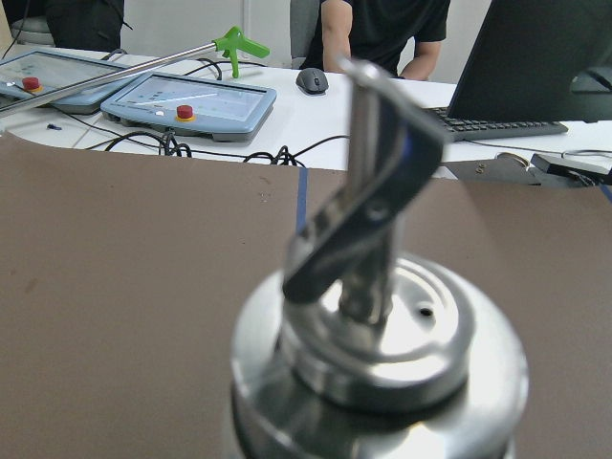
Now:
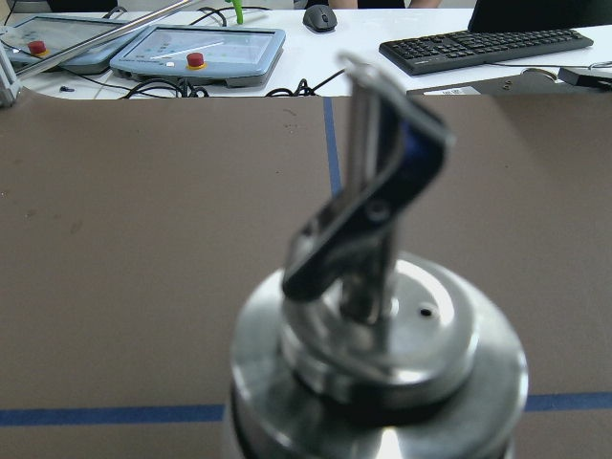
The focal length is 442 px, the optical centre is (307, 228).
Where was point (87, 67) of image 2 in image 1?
[77, 107]
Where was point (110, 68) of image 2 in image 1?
[100, 110]
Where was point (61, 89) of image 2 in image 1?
[49, 126]
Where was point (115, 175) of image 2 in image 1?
[81, 231]
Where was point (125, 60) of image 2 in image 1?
[116, 105]
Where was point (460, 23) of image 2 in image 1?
[444, 98]
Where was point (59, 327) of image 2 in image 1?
out of view
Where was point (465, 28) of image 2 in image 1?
[447, 104]
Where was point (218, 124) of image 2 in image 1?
[193, 186]
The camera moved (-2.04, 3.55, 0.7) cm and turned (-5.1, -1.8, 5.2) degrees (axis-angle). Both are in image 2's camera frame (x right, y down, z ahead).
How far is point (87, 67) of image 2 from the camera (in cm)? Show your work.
Same point in image 1: (77, 107)
Lens distortion: small
With the camera's turn undone = (77, 107) rotated by (5.1, 1.8, -5.2) degrees = (77, 87)
Parallax in y = 87 - 67 = 20 px
Pixels from centre = 87 - 228 = -141 px
Depth = (focal length × move down - pixels from centre × move ahead) / parallax = (442 × 3.55 - (-141) × 0.7) / 20 = (1569.1 - (-98.7)) / 20 = 1667.8 / 20 = 83.4 cm
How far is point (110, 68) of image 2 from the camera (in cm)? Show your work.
Same point in image 1: (100, 110)
Lens distortion: small
With the camera's turn undone = (100, 110) rotated by (5.1, 1.8, -5.2) degrees = (100, 88)
Parallax in y = 88 - 68 = 20 px
Pixels from centre = 88 - 228 = -140 px
Depth = (focal length × move down - pixels from centre × move ahead) / parallax = (442 × 3.55 - (-140) × 0.7) / 20 = (1569.1 - (-98)) / 20 = 1667.1 / 20 = 83.4 cm
